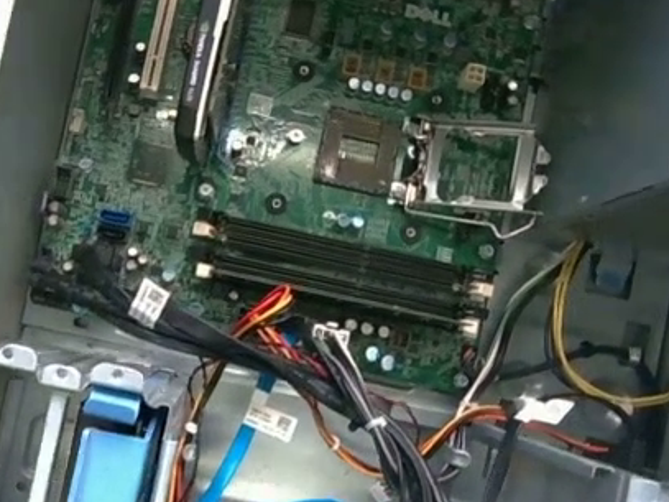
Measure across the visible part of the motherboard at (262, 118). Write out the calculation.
True span ≈ 24.7 cm
Edge pixels: (81, 70), (532, 190)
Span in the image = √((532 - 81)² + (190 - 70)²) = 467 px
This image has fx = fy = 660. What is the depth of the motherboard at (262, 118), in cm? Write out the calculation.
Depth = focal length × true span / span in the image = 660 × 24.7 / 467 = 34.9 cm
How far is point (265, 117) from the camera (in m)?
0.357
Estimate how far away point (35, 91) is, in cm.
29.7
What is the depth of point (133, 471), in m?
0.210
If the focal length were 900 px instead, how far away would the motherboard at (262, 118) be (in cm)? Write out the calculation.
Depth = focal length × true span / span in the image = 900 × 24.7 / 467 = 47.6 cm
